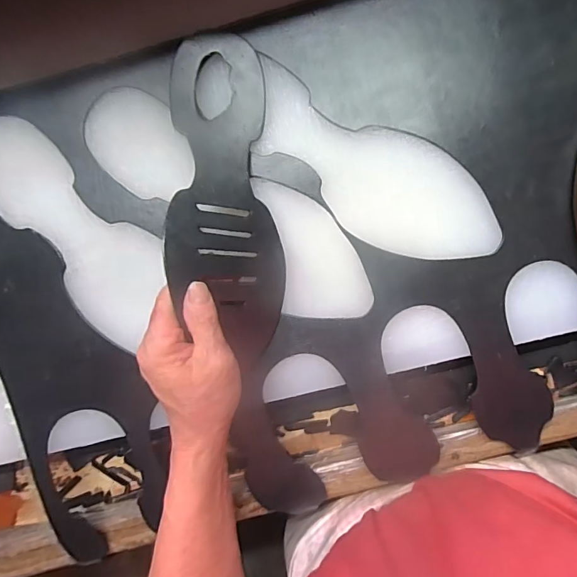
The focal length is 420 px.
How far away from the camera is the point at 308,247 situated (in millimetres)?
363

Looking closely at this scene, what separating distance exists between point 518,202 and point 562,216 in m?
0.04

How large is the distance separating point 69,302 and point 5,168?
13.0 cm

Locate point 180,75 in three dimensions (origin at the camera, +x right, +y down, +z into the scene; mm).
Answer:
(-87, -177, 356)

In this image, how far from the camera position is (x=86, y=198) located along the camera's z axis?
388 mm

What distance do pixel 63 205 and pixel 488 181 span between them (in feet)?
1.21

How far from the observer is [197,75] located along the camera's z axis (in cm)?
35.9

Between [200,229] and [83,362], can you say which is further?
[83,362]

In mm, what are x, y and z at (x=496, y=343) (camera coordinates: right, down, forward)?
(184, 48, 347)

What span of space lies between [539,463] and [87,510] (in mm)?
457

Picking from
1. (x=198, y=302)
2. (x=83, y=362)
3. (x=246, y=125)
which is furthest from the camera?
(x=83, y=362)

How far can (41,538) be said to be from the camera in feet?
1.46

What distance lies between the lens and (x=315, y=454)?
0.42 metres

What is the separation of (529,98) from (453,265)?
0.16 metres

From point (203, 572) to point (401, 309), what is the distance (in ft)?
0.84

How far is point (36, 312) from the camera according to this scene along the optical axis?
402 millimetres

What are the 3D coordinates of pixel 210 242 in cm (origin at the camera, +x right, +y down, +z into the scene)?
(-5.8, -3.6, 33.4)

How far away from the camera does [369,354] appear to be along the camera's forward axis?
1.191 ft

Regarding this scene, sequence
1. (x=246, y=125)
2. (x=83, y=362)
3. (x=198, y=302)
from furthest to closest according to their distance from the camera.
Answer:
(x=83, y=362), (x=246, y=125), (x=198, y=302)

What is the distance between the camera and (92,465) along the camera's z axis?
447 mm

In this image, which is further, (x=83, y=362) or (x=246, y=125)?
(x=83, y=362)

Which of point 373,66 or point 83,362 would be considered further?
point 83,362

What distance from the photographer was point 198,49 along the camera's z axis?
0.35m
